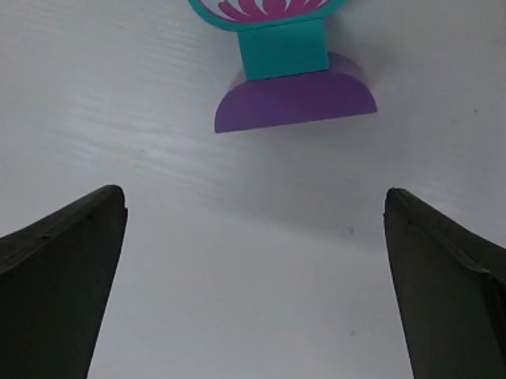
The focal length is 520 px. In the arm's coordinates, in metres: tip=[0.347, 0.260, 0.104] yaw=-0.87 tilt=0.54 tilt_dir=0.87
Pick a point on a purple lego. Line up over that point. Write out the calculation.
Purple lego: at (336, 92)
Going straight down, the gripper lands at: (273, 132)
Offset right in the image ~ 0.023 m
Offset up in the image ~ 0.017 m
Image right, in the arm's axes = (cos(yaw), sin(yaw)) = (cos(-0.87), sin(-0.87)) = (0.645, -0.764)
Image up, in the arm's axes = (-sin(yaw), cos(yaw)) = (0.764, 0.645)
Move = offset right * image right + offset up * image up = 0.023 * (0.645, -0.764) + 0.017 * (0.764, 0.645) = (0.028, -0.007) m
Goal = tip + move = (0.347, 0.260) + (0.028, -0.007) = (0.375, 0.253) m
Length of the move = sqrt(0.028**2 + (-0.007)**2) = 0.029 m
Lined up before the move (within 0.02 m)? 0.029 >= 0.02, so no
